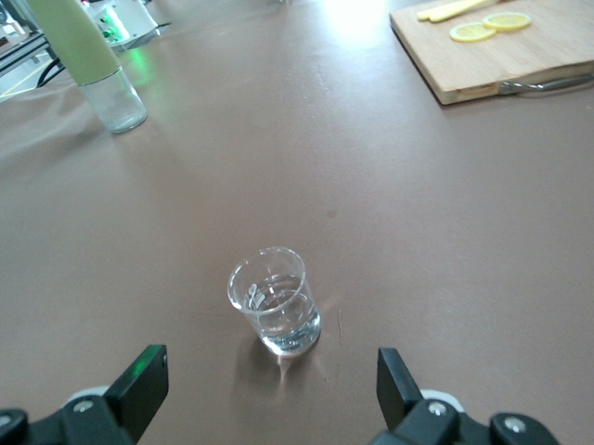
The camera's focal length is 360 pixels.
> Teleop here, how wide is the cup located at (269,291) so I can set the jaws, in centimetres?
4.2 centimetres.
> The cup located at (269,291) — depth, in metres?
0.247 metres.
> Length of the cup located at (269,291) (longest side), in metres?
0.072 metres.
